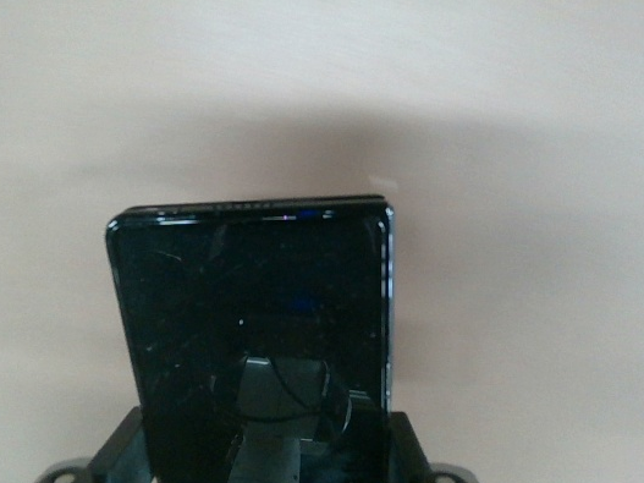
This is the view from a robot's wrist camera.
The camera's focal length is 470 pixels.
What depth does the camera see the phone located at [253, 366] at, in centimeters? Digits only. 12.6
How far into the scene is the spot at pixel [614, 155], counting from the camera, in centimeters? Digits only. 18.3
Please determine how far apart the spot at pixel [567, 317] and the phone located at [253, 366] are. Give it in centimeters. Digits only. 14.5
